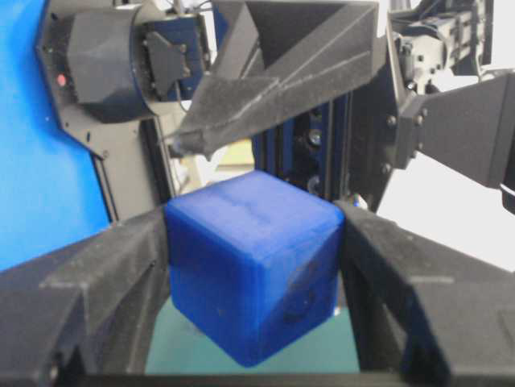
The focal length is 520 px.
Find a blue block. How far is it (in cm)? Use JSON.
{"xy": [254, 241], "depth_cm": 13.3}
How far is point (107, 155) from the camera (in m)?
0.615
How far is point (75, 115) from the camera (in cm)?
55.7
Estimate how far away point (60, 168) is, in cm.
55.5
